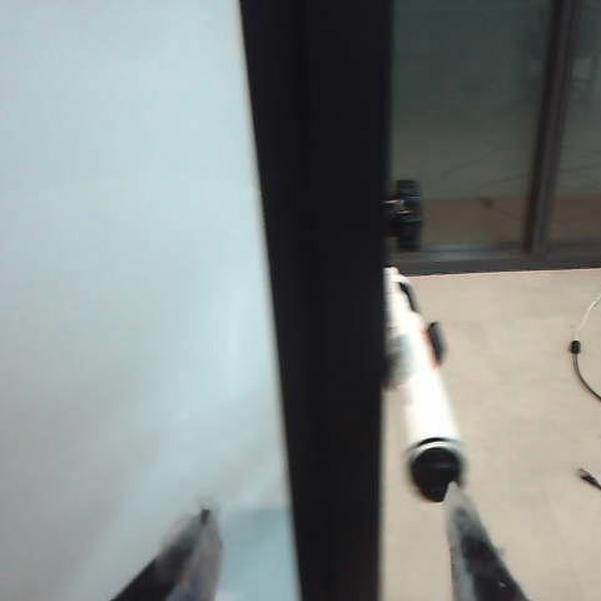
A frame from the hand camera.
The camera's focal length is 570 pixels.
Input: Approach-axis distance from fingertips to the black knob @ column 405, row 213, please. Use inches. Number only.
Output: 3.7
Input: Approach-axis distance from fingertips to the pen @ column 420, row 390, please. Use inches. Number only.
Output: 2.8
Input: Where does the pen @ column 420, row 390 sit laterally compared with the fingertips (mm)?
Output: right 18
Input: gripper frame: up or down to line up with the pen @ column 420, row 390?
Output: down
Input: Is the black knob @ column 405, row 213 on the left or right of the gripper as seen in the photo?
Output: right
